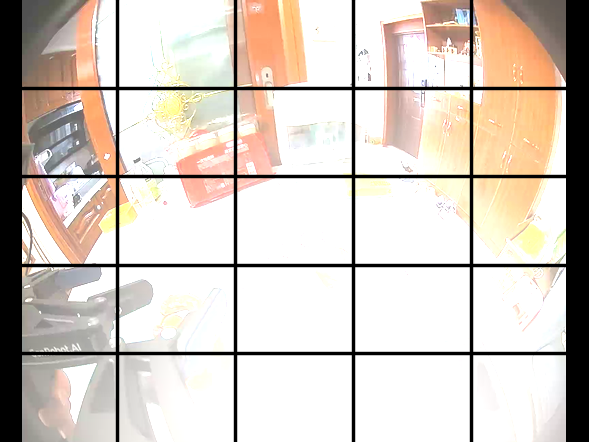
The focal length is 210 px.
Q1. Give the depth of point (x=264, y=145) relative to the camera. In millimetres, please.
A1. 628 millimeters

